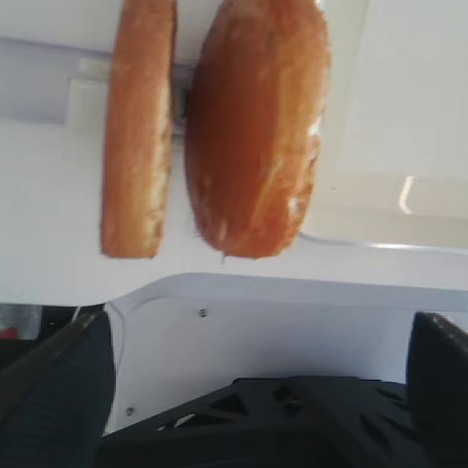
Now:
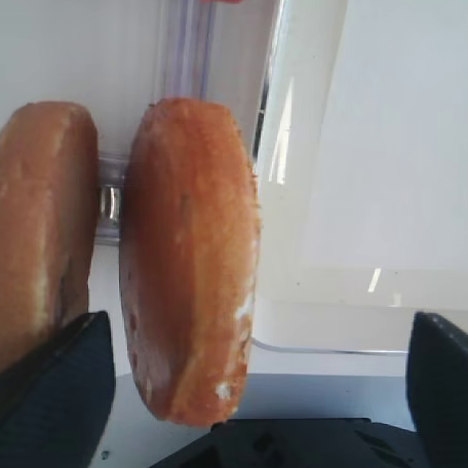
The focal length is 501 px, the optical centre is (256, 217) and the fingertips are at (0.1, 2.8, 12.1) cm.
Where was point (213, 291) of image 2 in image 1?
[293, 107]
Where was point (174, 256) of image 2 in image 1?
[259, 90]
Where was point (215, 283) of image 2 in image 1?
[295, 101]
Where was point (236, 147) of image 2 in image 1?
[310, 0]
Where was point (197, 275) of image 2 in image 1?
[281, 95]
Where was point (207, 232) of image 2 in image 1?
[290, 58]
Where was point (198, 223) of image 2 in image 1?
[283, 51]
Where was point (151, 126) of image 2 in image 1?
[231, 6]
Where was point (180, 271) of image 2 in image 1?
[264, 99]
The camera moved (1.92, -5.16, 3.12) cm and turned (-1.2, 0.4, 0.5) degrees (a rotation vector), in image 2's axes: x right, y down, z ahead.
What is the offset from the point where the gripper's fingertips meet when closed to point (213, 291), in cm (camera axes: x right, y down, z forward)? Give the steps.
Same point in image 1: (293, 107)
Lens distortion: small
With the camera's turn undone = (293, 107) rotated by (1.2, -0.4, -0.5) degrees = (289, 96)
Shift in y = 96 - 291 = -195 px
Pixels from centre = 96 - 217 = -121 px
Depth = (focal length * move down - pixels from centre * move ahead) / shift = (501 * (-5.16) - (-121) * 3.12) / (-195) = (-2585.16 - (-377.52)) / (-195) = -2207.64 / (-195) = 11.3 cm
Right of the camera = (x - centre x) * depth / focal length = (213 - 256) * 11.3 / 501 = -1.0 cm
Down from the camera = (y - centre y) * depth / focal length = (291 - 217) * 11.3 / 501 = 1.7 cm
From the fingertips = (right, down, depth) - fingertips = (-1.0, 1.7, 11.3) - (0.1, 2.8, 12.1) = (-1.1, -1.1, -0.8) cm
Would the fingertips close on that exact spot? maybe
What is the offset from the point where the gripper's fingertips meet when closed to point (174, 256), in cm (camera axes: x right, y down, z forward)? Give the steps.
Same point in image 1: (259, 90)
Lens distortion: small
With the camera's turn undone = (259, 90) rotated by (1.2, -0.4, -0.5) degrees = (254, 79)
Shift in y = 79 - 256 = -177 px
Pixels from centre = 79 - 217 = -138 px
Depth = (focal length * move down - pixels from centre * move ahead) / shift = (501 * (-5.16) - (-138) * 3.12) / (-177) = (-2585.16 - (-430.56)) / (-177) = -2154.6 / (-177) = 12.2 cm
Right of the camera = (x - centre x) * depth / focal length = (174 - 256) * 12.2 / 501 = -2.0 cm
Down from the camera = (y - centre y) * depth / focal length = (256 - 217) * 12.2 / 501 = 0.9 cm
From the fingertips = (right, down, depth) - fingertips = (-2.0, 0.9, 12.2) - (0.1, 2.8, 12.1) = (-2.1, -1.9, 0.1) cm
Would the fingertips close on that exact spot? maybe
